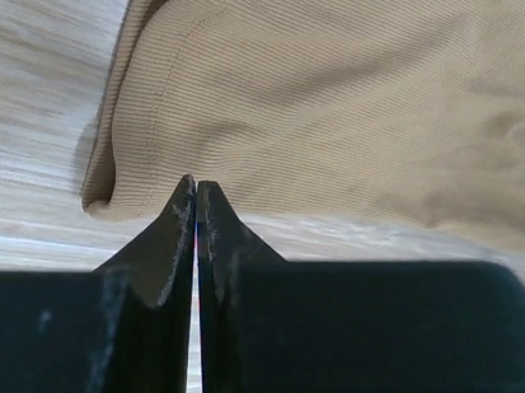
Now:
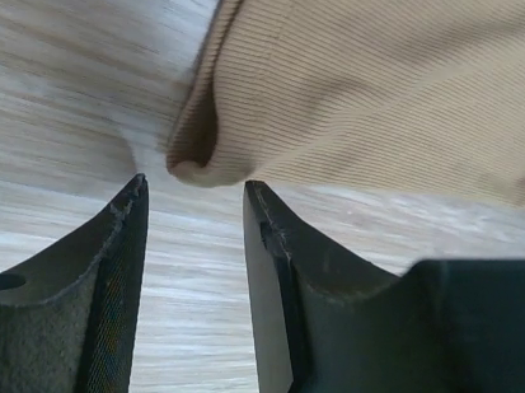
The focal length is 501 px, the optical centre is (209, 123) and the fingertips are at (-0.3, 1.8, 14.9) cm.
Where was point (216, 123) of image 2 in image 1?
[114, 167]
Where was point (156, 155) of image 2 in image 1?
[74, 198]
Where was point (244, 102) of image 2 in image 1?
[138, 148]
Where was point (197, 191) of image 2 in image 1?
[112, 225]
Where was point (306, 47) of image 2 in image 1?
[188, 100]
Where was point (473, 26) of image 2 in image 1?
[334, 70]
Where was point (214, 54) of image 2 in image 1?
[110, 112]
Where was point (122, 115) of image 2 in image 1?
[39, 166]
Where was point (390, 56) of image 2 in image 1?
[262, 101]
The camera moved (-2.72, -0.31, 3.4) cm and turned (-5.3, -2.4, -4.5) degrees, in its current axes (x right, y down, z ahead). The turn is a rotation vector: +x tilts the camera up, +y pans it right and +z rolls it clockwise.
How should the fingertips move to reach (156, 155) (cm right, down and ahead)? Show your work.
Match in image 1: (74, 198)
Lens distortion: small
Corrected for the turn = (74, 198) rotated by (5.3, 2.4, 4.5) degrees = (94, 141)
Shift in x = 94 − 156 = -62 px
Pixels from centre = 94 − 209 = -115 px
Depth = (focal length × move right − pixels from centre × move ahead) ÷ shift = (501 × (-2.72) − (-115) × 3.4) ÷ (-62) = (-1362.72 − (-391)) ÷ (-62) = -971.72 ÷ (-62) = 15.7 cm
Right of the camera = (x − centre x) × depth ÷ focal length = (156 − 209) × 15.7 ÷ 501 = -1.7 cm
Down from the camera = (y − centre y) × depth ÷ focal length = (155 − 123) × 15.7 ÷ 501 = 1.0 cm
From the fingertips = (right, down, depth) − fingertips = (-1.7, 1.0, 15.7) − (-0.3, 1.8, 14.9) = (-1.4, -0.8, 0.8) cm
Between the fingers? maybe
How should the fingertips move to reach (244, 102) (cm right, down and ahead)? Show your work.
Match in image 1: (138, 148)
Lens distortion: small
Corrected for the turn = (138, 148) rotated by (5.3, 2.4, 4.5) degrees = (159, 97)
Shift in x = 159 − 244 = -85 px
Pixels from centre = 159 − 209 = -50 px
Depth = (focal length × move right − pixels from centre × move ahead) ÷ shift = (501 × (-2.72) − (-50) × 3.4) ÷ (-85) = (-1362.72 − (-170)) ÷ (-85) = -1192.72 ÷ (-85) = 14.0 cm
Right of the camera = (x − centre x) × depth ÷ focal length = (244 − 209) × 14.0 ÷ 501 = 1.0 cm
Down from the camera = (y − centre y) × depth ÷ focal length = (102 − 123) × 14.0 ÷ 501 = -0.6 cm
From the fingertips = (right, down, depth) − fingertips = (1.0, -0.6, 14.0) − (-0.3, 1.8, 14.9) = (1.3, -2.4, -0.9) cm
Between the fingers? no
